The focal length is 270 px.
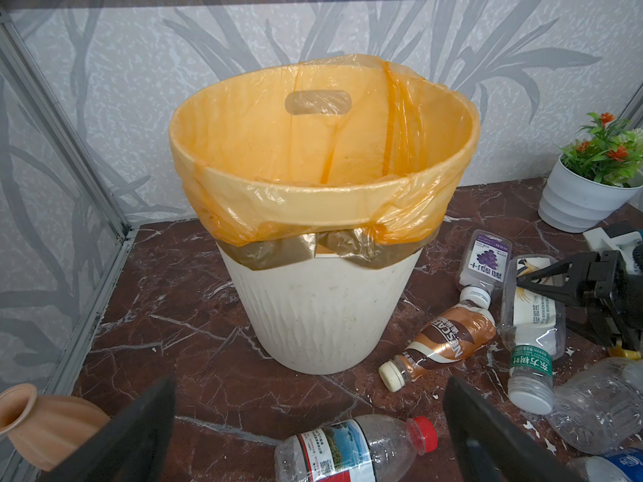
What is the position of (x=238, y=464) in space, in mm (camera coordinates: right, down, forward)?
(-95, 239, 306)

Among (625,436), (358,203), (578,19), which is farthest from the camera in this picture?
(578,19)

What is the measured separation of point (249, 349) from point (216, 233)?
0.26 metres

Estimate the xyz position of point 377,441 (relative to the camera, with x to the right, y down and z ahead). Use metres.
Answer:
(0.055, 0.188, 0.276)

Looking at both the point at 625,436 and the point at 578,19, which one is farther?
the point at 578,19

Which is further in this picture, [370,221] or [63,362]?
[63,362]

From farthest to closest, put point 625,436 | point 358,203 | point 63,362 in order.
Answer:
1. point 63,362
2. point 625,436
3. point 358,203

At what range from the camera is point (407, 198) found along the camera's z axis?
0.17m

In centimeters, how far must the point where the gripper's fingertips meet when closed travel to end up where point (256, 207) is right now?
10.6

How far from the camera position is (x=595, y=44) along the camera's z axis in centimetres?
56.1

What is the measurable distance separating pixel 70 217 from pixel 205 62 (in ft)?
1.20

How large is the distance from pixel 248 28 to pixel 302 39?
0.294ft

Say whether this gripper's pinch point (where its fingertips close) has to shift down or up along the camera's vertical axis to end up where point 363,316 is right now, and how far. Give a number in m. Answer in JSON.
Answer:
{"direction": "down", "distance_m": 0.021}

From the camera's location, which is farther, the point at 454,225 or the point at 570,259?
the point at 454,225

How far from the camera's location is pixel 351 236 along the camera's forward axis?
190mm

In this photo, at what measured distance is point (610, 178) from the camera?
0.50 meters

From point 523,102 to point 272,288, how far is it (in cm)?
69.2

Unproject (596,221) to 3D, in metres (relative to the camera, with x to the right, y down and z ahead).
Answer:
(0.533, -0.035, 0.551)

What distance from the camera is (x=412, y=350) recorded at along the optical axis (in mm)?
365

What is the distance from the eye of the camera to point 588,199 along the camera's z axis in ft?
1.70

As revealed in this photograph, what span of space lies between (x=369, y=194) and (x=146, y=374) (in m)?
0.40

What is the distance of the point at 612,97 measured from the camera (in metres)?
0.64

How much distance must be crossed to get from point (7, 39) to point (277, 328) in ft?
1.76

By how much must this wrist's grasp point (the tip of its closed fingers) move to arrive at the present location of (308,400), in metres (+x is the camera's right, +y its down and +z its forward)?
(-0.012, 0.144, 0.260)

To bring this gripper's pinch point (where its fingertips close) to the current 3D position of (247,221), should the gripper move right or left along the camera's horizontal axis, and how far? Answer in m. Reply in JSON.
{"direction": "left", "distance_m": 0.043}

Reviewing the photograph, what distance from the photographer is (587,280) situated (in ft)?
1.08

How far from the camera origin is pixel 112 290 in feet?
1.51
